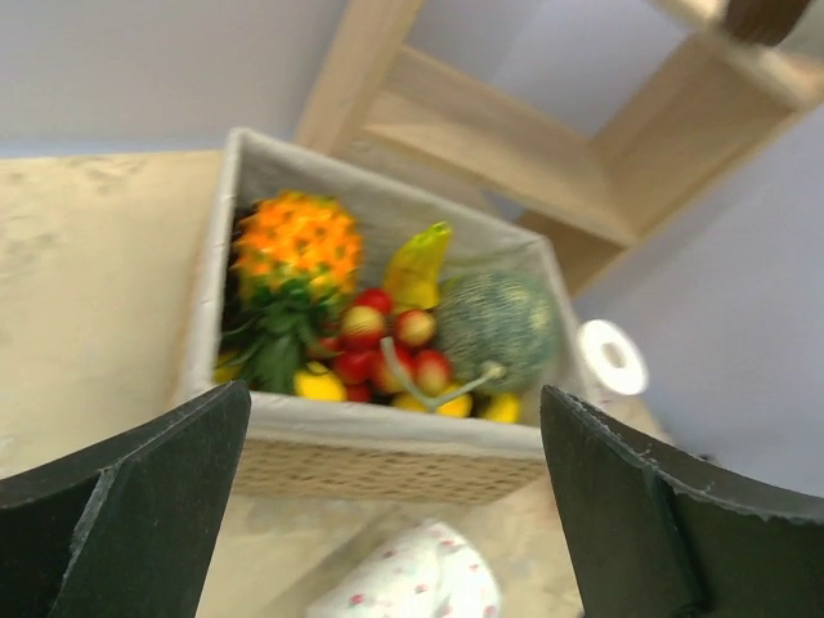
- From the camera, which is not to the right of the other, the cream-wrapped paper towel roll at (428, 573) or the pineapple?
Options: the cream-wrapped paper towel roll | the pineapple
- the pineapple
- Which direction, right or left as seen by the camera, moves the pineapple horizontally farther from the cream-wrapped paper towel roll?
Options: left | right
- left
